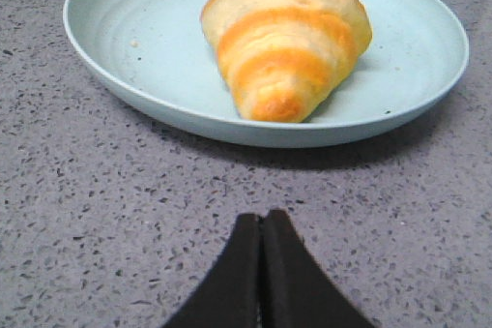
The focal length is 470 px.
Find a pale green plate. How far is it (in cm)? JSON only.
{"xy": [130, 23], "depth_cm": 26.7}
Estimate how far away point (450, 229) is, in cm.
17.8
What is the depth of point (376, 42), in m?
0.280
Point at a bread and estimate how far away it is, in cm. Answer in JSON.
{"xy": [284, 32], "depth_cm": 20.5}
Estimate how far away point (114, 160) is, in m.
0.189
